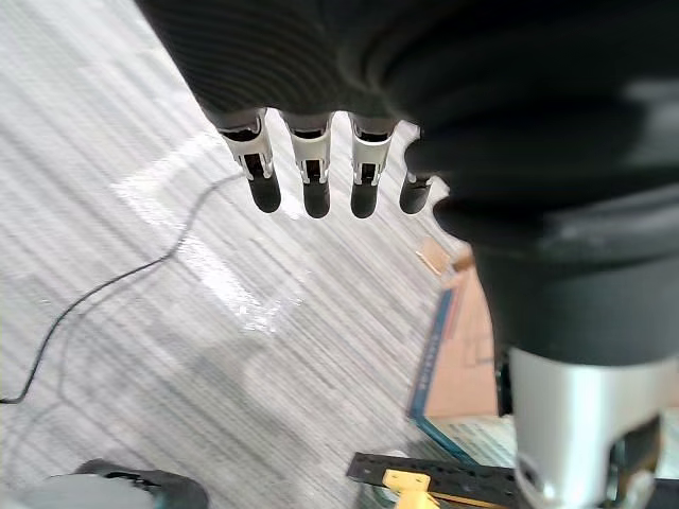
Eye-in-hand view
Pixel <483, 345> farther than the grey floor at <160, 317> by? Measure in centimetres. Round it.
15cm.
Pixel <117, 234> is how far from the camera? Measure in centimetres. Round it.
Looks like 57cm.
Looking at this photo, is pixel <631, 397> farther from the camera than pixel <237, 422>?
no
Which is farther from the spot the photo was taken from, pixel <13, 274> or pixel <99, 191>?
Pixel <99, 191> sits farther back.
